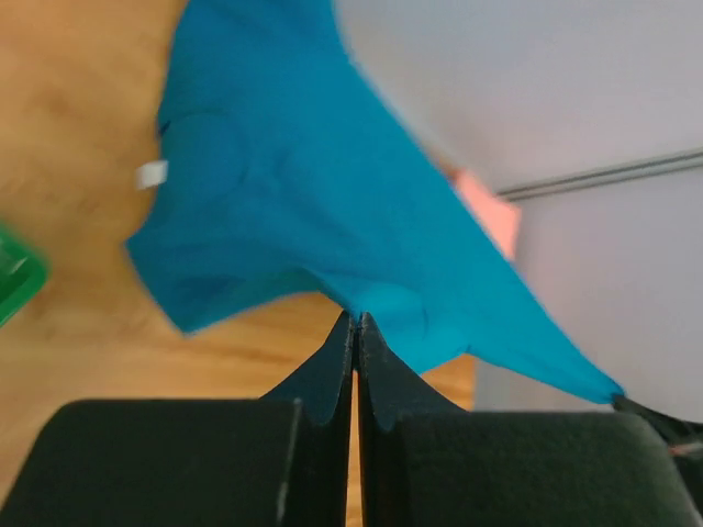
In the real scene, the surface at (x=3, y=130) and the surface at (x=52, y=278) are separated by 13.1cm, point to point.
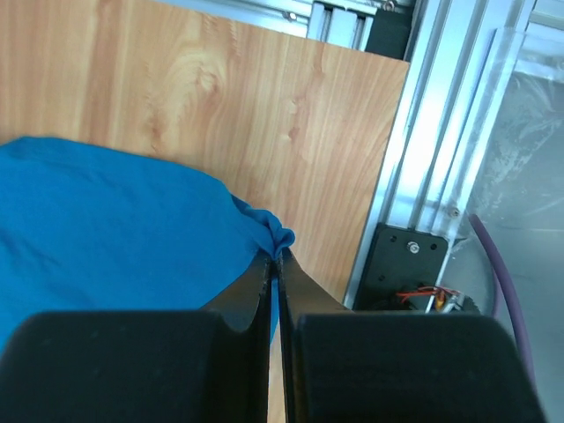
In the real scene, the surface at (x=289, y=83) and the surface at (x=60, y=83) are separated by 19.2cm, point to point.
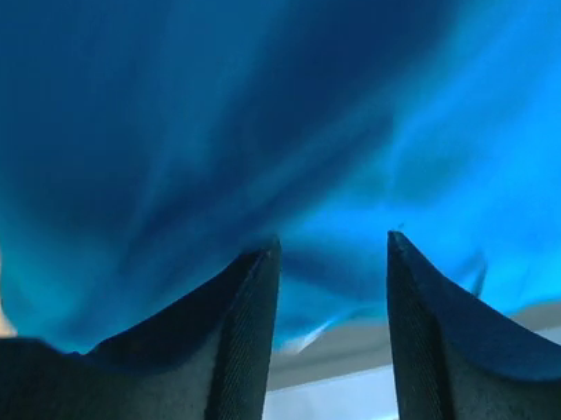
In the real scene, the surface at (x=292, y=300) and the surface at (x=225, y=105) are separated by 8.1cm, point to point.
